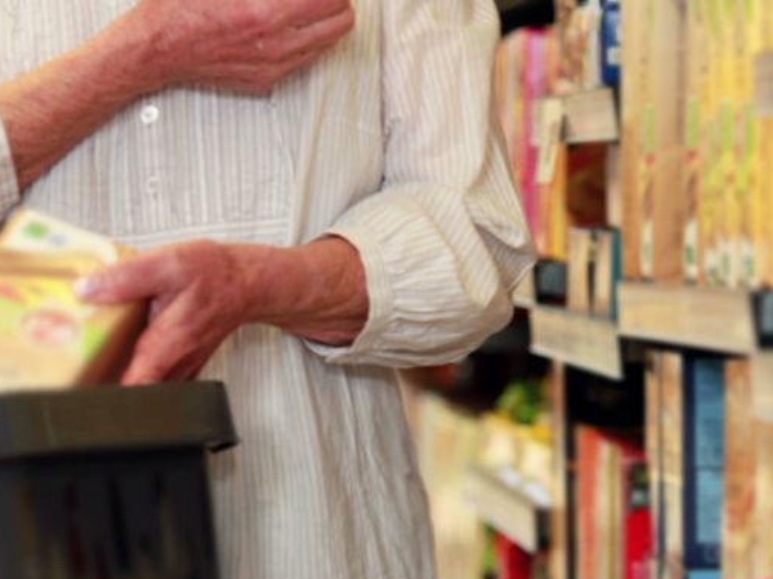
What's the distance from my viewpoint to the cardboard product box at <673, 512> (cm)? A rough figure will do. It's about 257 cm away.
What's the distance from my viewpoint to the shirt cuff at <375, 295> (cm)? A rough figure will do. It's about 198 cm away.
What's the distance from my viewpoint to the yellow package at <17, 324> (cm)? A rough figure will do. It's about 179 cm away.
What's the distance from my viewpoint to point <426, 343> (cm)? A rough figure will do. It's about 201 cm away.
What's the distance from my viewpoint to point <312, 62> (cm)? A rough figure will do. It's about 203 cm away.
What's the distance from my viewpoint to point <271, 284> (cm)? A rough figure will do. It's about 192 cm away.
